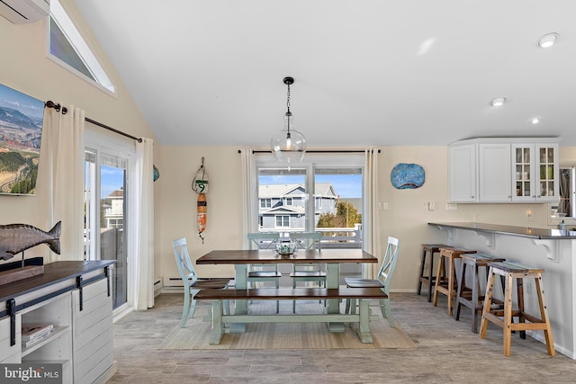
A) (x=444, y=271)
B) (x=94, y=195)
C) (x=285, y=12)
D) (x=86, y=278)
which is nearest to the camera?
(x=86, y=278)

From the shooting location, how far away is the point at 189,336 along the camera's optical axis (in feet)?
11.9

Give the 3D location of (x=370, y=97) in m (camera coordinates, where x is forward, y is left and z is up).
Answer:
(4.41, -0.99, 1.14)

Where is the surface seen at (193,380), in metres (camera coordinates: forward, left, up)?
(2.75, 0.71, -1.41)

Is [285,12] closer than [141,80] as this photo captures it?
Yes

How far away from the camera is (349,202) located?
5656mm

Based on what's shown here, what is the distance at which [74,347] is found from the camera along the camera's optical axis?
234 cm

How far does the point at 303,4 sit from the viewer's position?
3.14 metres

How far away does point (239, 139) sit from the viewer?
5.30m

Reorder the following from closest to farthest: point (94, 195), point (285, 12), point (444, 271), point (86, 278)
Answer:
point (86, 278) → point (285, 12) → point (94, 195) → point (444, 271)

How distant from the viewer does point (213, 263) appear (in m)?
3.54

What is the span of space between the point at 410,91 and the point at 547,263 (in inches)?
88.9

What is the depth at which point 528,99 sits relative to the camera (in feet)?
14.3

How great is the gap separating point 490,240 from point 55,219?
4454mm

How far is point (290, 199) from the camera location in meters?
5.64

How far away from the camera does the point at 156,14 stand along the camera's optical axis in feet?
10.8

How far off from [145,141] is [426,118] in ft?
11.9

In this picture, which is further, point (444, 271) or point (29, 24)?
point (444, 271)

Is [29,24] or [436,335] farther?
[436,335]

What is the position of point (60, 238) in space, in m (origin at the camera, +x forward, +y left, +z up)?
(3.02, 1.87, -0.39)

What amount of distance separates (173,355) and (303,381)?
1.22 m

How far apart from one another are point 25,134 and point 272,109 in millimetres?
2678

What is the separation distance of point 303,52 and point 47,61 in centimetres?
224
